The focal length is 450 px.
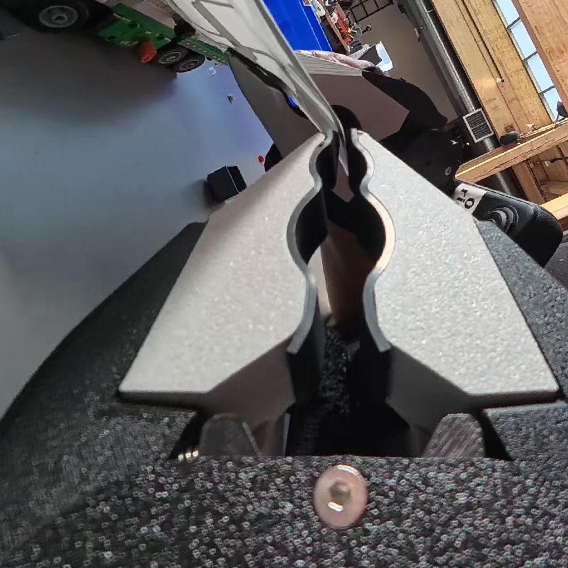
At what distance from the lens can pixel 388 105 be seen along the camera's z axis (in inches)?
8.65

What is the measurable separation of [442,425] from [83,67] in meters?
0.29

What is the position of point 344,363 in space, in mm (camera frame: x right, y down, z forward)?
(43, 48, 315)

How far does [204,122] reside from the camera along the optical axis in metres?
0.39

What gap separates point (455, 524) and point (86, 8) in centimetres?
28.1

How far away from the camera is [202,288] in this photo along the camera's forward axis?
0.281ft

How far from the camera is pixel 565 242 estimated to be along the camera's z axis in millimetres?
356

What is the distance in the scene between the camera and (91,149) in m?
0.25

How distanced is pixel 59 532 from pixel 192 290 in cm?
3.8

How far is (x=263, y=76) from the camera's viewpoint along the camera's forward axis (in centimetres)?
18.4

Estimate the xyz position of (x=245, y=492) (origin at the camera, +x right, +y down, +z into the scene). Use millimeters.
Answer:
(-3, 22, 57)

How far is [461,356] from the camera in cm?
7.0

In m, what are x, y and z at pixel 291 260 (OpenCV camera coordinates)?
(0.002, -0.005, 0.088)

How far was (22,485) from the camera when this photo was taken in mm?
66

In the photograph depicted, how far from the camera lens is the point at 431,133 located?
24.0 centimetres
